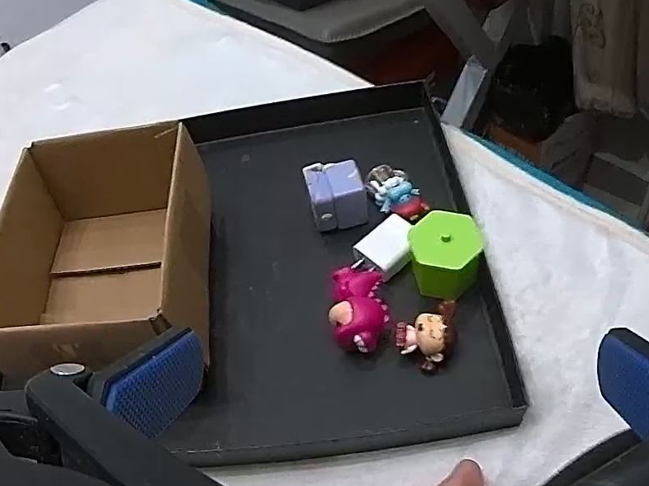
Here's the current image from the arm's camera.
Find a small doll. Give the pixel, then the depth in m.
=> column 428, row 335, 0.39 m
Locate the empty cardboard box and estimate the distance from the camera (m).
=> column 101, row 251, 0.46 m
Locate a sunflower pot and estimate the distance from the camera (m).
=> not in frame
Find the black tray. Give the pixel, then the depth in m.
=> column 348, row 424, 0.37 m
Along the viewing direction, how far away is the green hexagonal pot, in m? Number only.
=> 0.41
